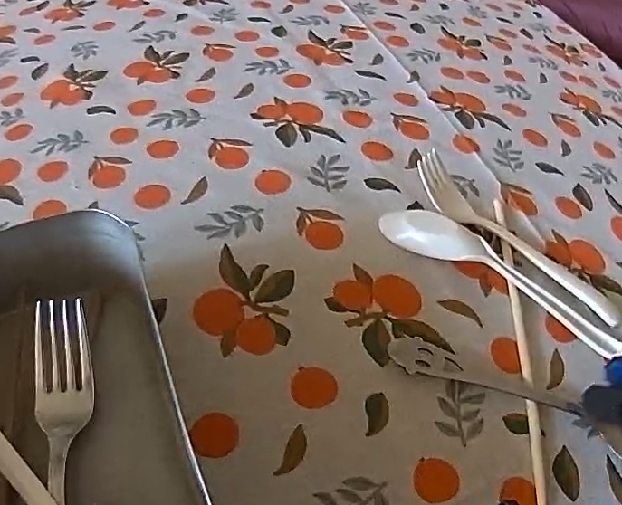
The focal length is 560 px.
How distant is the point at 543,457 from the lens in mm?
227

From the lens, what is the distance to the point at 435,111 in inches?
15.89

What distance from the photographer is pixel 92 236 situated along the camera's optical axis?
23.2 centimetres

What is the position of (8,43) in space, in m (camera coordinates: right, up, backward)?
(-0.279, 0.212, -0.448)

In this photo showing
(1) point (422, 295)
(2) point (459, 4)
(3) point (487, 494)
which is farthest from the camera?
(2) point (459, 4)

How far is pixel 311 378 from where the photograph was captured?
0.243 meters

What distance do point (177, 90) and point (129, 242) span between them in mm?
206

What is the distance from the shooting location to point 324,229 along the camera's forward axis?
12.08 inches

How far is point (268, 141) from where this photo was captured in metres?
0.355

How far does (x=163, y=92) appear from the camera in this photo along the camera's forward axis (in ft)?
1.272

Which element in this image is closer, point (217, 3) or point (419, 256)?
point (419, 256)

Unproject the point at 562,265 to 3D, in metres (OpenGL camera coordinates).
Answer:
(0.149, -0.003, -0.309)

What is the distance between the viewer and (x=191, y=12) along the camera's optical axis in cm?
49.1

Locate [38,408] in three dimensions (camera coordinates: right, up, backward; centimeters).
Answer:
(-11.3, -6.0, -20.4)

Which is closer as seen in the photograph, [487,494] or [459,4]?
[487,494]

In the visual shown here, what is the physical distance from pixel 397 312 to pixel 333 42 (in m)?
0.288

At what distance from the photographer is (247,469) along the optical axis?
8.34 inches

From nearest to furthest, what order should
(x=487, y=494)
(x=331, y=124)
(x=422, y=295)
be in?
1. (x=487, y=494)
2. (x=422, y=295)
3. (x=331, y=124)

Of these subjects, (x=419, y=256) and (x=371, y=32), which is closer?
(x=419, y=256)

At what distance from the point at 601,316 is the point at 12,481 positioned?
11.93 inches

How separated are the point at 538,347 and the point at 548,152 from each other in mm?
187

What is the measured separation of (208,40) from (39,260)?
0.938ft

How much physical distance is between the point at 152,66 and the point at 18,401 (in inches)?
11.40
